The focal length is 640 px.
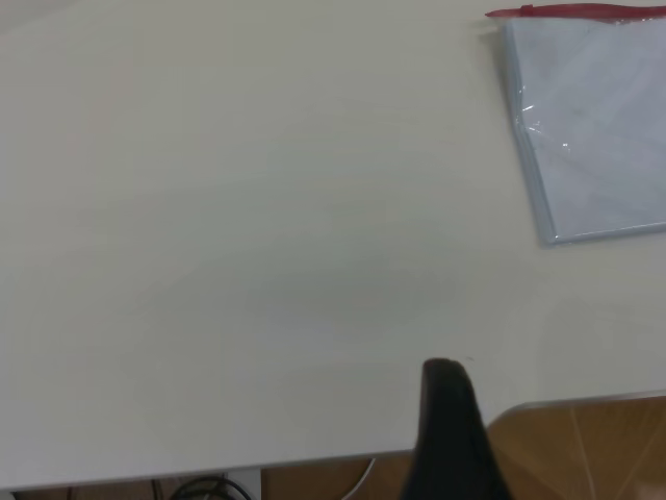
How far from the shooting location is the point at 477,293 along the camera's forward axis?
0.489m

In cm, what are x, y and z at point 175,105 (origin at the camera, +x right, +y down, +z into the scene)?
(-14.7, -13.6, 57.3)

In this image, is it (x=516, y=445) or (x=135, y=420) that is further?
(x=516, y=445)

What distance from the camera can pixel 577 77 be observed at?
56.8 centimetres

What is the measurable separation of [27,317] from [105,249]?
0.247ft

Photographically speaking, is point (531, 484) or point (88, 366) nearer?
point (88, 366)

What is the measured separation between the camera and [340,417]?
0.447m

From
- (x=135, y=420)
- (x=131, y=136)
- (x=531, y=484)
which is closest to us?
(x=135, y=420)

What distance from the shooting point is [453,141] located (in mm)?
551

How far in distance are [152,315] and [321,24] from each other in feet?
1.045

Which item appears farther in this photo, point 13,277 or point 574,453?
point 574,453

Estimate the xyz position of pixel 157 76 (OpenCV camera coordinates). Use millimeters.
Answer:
(-167, -166, 587)

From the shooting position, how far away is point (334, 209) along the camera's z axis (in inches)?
20.59

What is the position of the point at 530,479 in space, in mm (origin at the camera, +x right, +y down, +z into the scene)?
(345, 403, 1167)

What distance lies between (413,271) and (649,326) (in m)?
0.178

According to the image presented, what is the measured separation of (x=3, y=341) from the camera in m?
0.477

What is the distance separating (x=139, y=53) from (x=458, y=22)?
30.0 centimetres

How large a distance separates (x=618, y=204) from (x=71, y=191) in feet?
1.476

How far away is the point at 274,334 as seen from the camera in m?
0.476

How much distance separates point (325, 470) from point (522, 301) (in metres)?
0.774

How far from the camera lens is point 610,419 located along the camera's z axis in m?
1.210

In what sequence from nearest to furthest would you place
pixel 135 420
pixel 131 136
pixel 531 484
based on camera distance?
pixel 135 420, pixel 131 136, pixel 531 484

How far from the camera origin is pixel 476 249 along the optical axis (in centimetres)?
50.6
